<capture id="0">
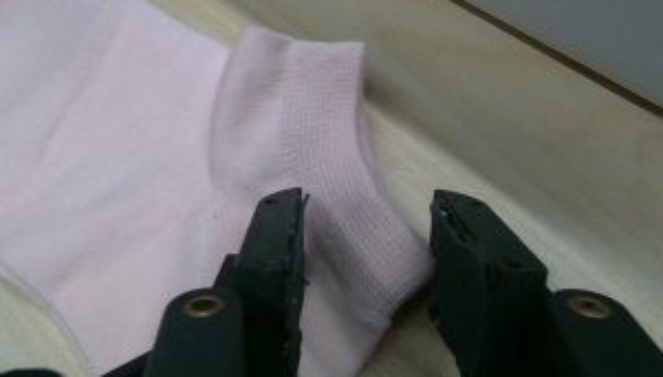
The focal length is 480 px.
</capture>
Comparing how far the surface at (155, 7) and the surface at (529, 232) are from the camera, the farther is the surface at (155, 7).
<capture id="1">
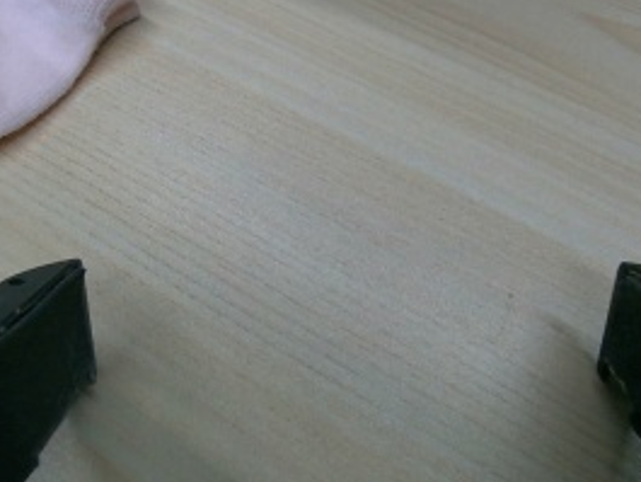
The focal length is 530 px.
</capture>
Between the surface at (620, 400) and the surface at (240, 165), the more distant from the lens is the surface at (240, 165).
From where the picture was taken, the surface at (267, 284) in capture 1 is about 11 centimeters away.
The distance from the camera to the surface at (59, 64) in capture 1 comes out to 13 centimeters.
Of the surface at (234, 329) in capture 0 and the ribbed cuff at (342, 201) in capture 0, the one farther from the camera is the ribbed cuff at (342, 201) in capture 0.
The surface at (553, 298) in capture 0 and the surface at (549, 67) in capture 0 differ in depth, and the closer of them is the surface at (553, 298) in capture 0.
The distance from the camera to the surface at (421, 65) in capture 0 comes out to 14 centimeters.
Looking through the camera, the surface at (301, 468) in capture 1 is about 9 centimeters away.
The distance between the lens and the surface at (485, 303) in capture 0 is 7 centimeters.
